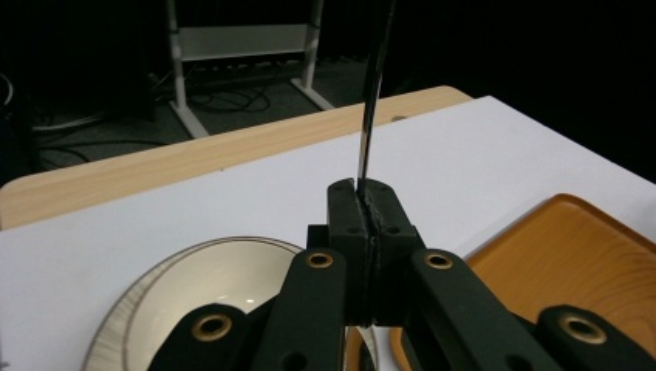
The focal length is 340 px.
Prompt: Please give distance of the surface at 205,144 from the surface at 169,172. [centimetres] Reply in plain English.
Response: Straight-line distance, the surface at 205,144 to the surface at 169,172: 7.0 cm.

Prompt: Give the depth of the surface at 87,124 relative to the camera. [centimetres] Answer in a sentence.
Response: The surface at 87,124 has a depth from the camera of 142.6 cm.

Prompt: How far away from the viewer does the surface at 299,221 sit? [centimetres] Answer in a sentence.
Response: Along the camera's viewing axis, the surface at 299,221 is 35.3 cm out.

Prompt: Next: depth of the surface at 169,172 minus depth of the surface at 10,232. [centimetres] Answer in a sentence.
Response: Depth-wise, the surface at 169,172 exceeds the surface at 10,232 by 11.6 cm.

Prompt: Estimate the distance from the camera to the surface at 584,292. [centimetres] Answer in a sentence.
Response: The surface at 584,292 is at a depth of 34.3 cm.

Prompt: How far away does the surface at 205,144 sit from the point where this was shot? [centimetres] Answer in a sentence.
Response: The camera is separated from the surface at 205,144 by 45.0 cm.

Prompt: Depth to the surface at 415,189, please. [centimetres] Answer in a sentence.
Response: The z-distance from the camera to the surface at 415,189 is 42.8 cm.

Prompt: Please compute the straight-line distance between the surface at 299,221 and the surface at 87,124. [centimetres] Answer in a sentence.
Response: The vector from the surface at 299,221 to the surface at 87,124 has a length of 149.8 cm.

